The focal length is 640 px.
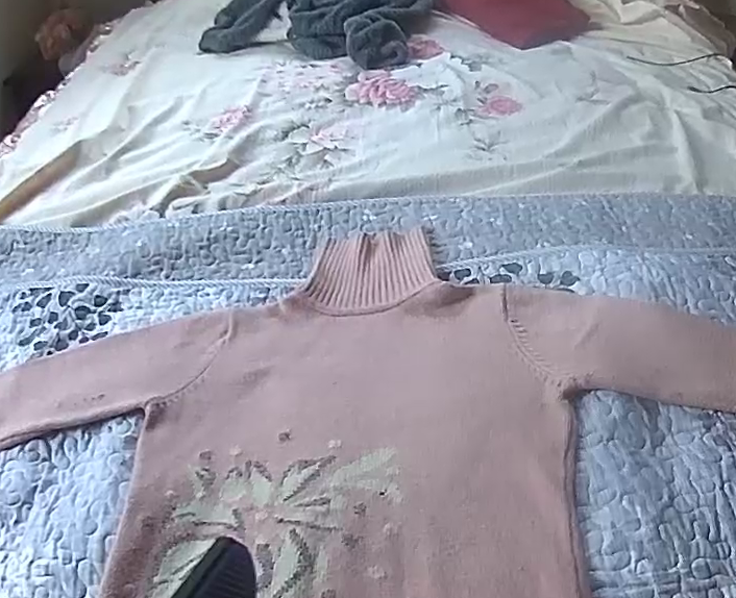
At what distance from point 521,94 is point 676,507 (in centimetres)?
91.0

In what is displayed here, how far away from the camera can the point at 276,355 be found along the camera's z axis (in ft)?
2.422

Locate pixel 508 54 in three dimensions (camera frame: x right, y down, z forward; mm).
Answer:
(291, -552, 1338)

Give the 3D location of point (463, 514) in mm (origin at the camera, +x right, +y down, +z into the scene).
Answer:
(78, 185, 524)

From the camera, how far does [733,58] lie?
1632mm

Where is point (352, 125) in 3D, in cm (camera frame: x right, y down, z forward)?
(-3.7, -32.1, 116.6)

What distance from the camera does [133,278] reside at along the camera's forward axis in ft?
2.858

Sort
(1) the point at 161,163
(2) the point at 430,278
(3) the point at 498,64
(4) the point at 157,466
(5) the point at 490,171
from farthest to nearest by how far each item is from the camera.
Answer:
1. (3) the point at 498,64
2. (1) the point at 161,163
3. (5) the point at 490,171
4. (2) the point at 430,278
5. (4) the point at 157,466

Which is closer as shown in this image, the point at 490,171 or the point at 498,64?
the point at 490,171

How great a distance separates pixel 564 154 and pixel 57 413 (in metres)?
0.830

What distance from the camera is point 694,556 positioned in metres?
0.454

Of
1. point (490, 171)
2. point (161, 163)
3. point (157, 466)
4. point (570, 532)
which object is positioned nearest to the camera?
point (570, 532)

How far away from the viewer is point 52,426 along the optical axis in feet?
2.171

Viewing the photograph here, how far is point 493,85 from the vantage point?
121.7cm

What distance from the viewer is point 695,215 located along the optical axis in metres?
0.834

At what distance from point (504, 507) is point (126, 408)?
0.422 metres

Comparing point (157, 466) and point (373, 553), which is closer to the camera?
point (373, 553)

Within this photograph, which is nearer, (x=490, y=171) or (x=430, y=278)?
(x=430, y=278)

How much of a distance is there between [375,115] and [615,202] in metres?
0.511

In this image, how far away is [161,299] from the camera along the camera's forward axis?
0.846 m

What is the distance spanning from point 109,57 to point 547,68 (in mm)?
1141

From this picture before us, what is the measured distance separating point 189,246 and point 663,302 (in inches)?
25.62

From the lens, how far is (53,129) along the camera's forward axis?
127.3 centimetres
